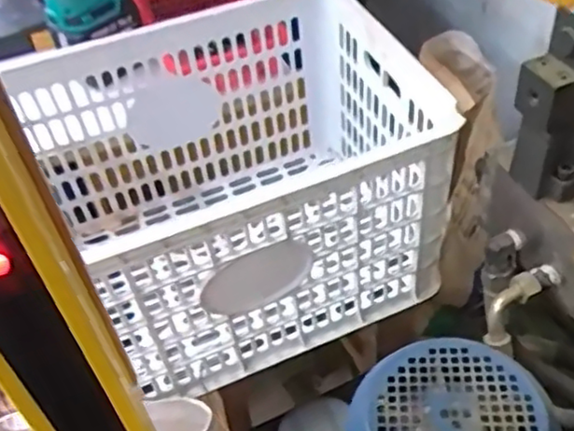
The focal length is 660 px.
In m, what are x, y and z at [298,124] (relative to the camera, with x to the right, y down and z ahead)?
(0.018, -0.137, 1.001)

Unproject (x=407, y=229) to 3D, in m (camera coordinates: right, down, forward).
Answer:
(0.135, 0.016, 0.730)

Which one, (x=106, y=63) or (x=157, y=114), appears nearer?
(x=106, y=63)

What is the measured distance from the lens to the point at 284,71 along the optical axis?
3.078 ft

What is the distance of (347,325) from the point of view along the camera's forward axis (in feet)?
2.688

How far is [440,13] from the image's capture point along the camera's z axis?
135.6cm

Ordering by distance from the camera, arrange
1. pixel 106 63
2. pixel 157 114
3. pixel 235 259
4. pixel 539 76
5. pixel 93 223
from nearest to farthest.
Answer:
pixel 539 76 < pixel 235 259 < pixel 106 63 < pixel 157 114 < pixel 93 223

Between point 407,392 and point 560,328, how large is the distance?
61.5 centimetres

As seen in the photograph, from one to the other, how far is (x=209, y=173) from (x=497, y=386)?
56.0 cm

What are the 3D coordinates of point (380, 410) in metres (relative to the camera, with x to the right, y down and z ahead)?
(0.085, 0.177, 0.590)

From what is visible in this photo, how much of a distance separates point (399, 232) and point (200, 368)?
28.5 centimetres

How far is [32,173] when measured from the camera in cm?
20.4

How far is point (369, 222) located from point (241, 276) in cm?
14.5

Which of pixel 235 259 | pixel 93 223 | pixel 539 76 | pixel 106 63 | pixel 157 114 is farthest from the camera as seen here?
pixel 93 223

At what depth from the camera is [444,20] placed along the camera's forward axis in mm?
1348

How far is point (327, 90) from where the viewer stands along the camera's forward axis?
0.951 metres

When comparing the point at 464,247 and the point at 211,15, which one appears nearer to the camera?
the point at 211,15

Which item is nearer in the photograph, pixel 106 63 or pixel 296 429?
pixel 106 63

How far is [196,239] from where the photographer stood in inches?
23.60

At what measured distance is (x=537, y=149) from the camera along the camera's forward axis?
622 millimetres

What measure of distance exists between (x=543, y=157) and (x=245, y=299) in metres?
0.339

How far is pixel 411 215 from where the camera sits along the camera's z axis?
0.714 metres

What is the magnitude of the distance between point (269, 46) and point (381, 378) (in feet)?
1.602
